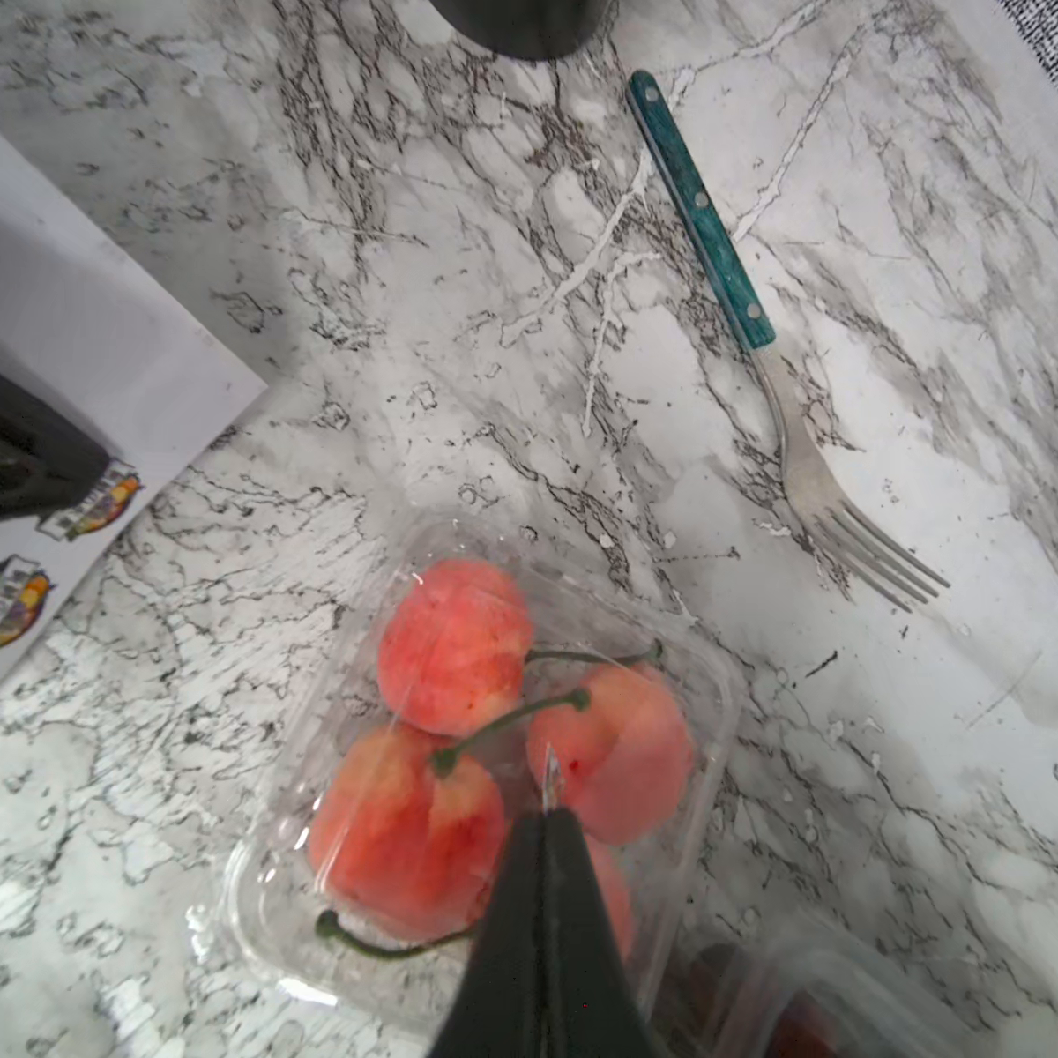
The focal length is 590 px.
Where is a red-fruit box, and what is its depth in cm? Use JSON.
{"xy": [494, 663], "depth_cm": 14.4}
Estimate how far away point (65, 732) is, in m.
0.15
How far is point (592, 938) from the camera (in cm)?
6.8
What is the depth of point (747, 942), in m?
0.19
